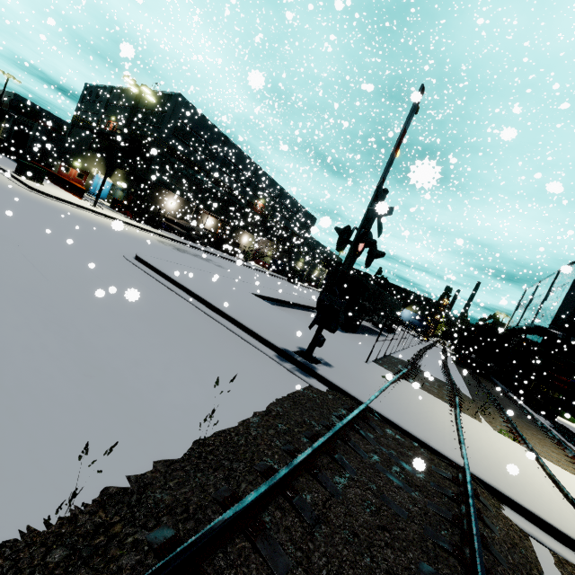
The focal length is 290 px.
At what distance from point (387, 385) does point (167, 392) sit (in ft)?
21.8

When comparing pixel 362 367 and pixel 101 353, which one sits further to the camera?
pixel 362 367

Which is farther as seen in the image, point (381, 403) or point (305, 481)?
point (381, 403)

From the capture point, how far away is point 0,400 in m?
2.89

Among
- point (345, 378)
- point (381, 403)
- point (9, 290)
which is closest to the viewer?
point (9, 290)

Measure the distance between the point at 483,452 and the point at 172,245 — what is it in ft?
74.5

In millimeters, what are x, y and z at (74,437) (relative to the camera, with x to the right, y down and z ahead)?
(-2134, 1496, 2875)

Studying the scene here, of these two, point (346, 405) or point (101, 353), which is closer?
point (101, 353)

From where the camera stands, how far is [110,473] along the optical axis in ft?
8.75

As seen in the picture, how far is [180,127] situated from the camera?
3478 cm

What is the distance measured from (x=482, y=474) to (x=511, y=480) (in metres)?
1.22

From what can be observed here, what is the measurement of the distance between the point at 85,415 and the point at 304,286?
49.1m

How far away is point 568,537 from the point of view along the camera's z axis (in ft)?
16.0

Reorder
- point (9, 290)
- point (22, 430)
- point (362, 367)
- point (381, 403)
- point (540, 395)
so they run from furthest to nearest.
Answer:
point (540, 395) → point (362, 367) → point (381, 403) → point (9, 290) → point (22, 430)

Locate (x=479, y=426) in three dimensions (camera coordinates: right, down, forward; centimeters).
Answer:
(624, 452, 936)

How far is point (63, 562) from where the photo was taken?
1886 mm

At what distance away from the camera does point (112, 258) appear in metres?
10.6

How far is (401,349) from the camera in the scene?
2123cm

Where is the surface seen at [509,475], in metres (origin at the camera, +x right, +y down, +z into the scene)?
(4.89, 4.14, 6.33)

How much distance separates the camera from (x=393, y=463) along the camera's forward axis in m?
4.91

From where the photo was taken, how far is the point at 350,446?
187 inches

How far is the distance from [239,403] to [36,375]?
2.74 meters

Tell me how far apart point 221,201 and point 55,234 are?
3571 centimetres
